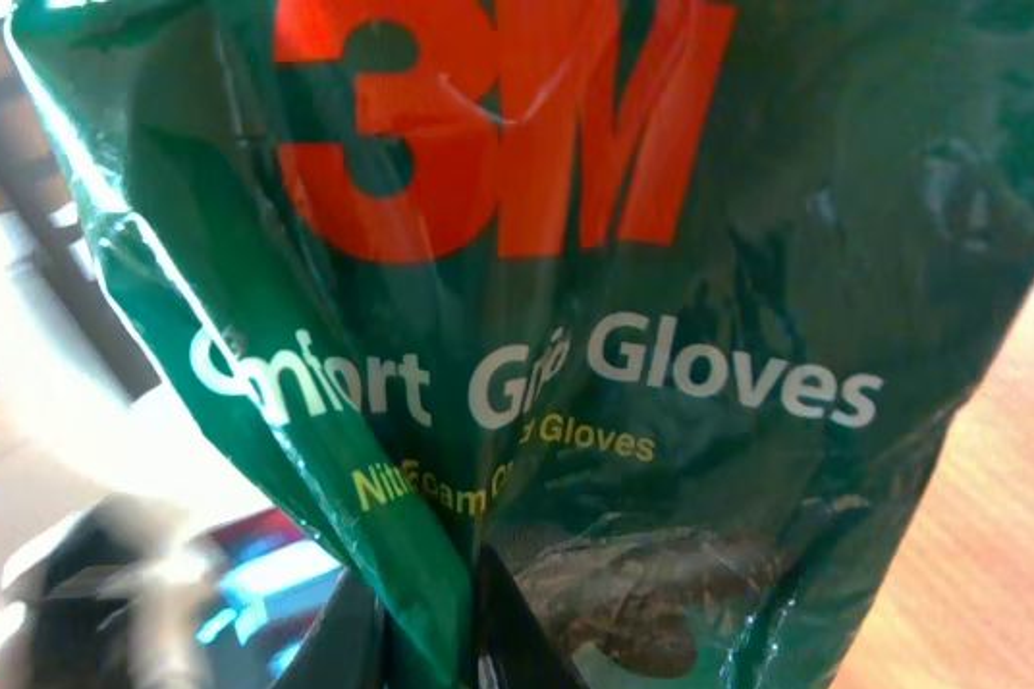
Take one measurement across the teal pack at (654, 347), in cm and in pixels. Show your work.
Actual size ≈ 10.6 cm
Edges: (145, 347), (996, 347)
Size in the image = 996 − 145 = 851 px
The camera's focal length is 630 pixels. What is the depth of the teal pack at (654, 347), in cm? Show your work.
Depth = focal length × actual size ÷ size in the image = 630 × 10.6 ÷ 851 = 7.8 cm
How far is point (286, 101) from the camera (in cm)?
7.0
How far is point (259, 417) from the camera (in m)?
0.073
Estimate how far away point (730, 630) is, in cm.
10.6
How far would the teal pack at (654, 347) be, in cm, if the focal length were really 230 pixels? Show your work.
Depth = focal length × actual size ÷ size in the image = 230 × 10.6 ÷ 851 = 2.9 cm
